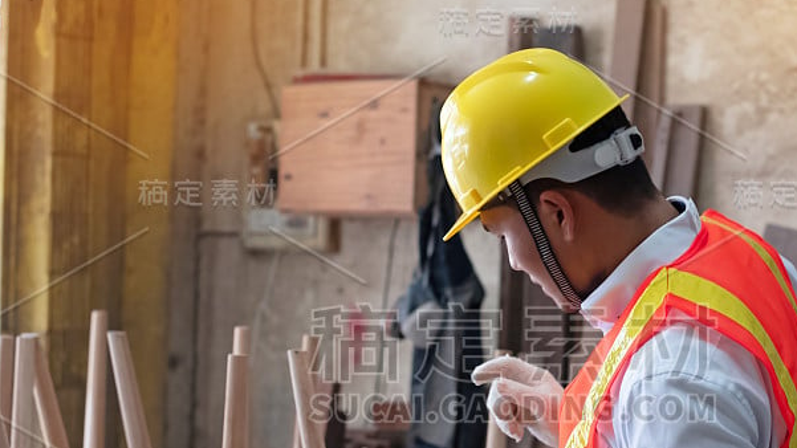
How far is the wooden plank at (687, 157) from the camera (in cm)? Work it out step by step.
Edges: (692, 104), (679, 195)
Real span ≈ 28.4 cm
Apparent span = √((692 - 679)² + (195 - 104)²) = 92 px
Focal length ≈ 1220 px
Depth = focal length × real span / apparent span = 1220 × 28.4 / 92 = 376.6 cm
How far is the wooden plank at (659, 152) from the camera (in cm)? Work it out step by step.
Edges: (663, 113), (655, 185)
Real span ≈ 22.3 cm
Apparent span = √((663 - 655)² + (185 - 113)²) = 72 px
Depth = focal length × real span / apparent span = 1220 × 22.3 / 72 = 377.9 cm
